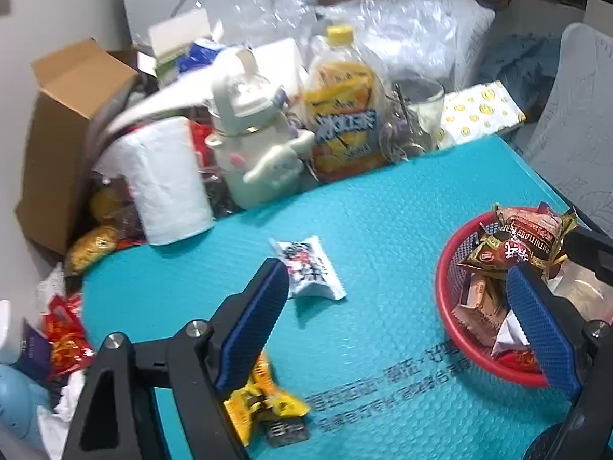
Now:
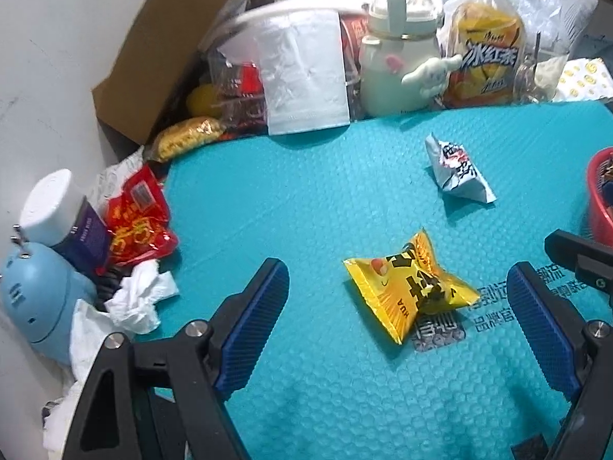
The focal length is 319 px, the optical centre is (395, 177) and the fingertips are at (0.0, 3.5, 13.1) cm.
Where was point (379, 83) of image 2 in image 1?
[233, 180]
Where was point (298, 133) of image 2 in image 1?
[171, 241]
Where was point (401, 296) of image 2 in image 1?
[241, 408]
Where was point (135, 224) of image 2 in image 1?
[63, 340]
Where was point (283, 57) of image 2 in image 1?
[140, 175]
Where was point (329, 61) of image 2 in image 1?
[179, 171]
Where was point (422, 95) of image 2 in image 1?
[273, 186]
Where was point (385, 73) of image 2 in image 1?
[233, 172]
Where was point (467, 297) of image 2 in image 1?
[298, 408]
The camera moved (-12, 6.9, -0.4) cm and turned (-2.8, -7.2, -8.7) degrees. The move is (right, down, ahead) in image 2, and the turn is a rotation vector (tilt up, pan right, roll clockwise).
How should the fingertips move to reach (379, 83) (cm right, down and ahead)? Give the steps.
In image 1: (233, 180)
Lens distortion: too large to triangulate
Depth ≈ 35.2 cm
Right of the camera ≈ -1.7 cm
Down from the camera ≈ -10.7 cm
From the fingertips = (right, down, depth) − fingertips = (-1.7, -10.7, 35.2) − (0.0, 3.5, 13.1) = (-1.7, -14.2, 22.1) cm
Between the fingers? no
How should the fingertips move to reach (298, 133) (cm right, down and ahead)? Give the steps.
In image 1: (171, 241)
Lens distortion: too large to triangulate
Depth ≈ 33.5 cm
Right of the camera ≈ -10.5 cm
Down from the camera ≈ -4.8 cm
From the fingertips = (right, down, depth) − fingertips = (-10.5, -4.8, 33.5) − (0.0, 3.5, 13.1) = (-10.5, -8.3, 20.4) cm
Between the fingers? no
